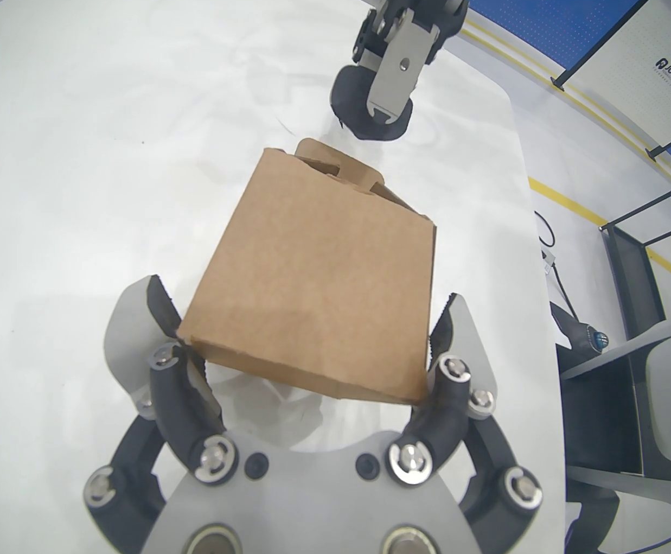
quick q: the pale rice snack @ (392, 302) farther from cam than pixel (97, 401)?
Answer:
not visible
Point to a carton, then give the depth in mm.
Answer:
(321, 262), 94 mm
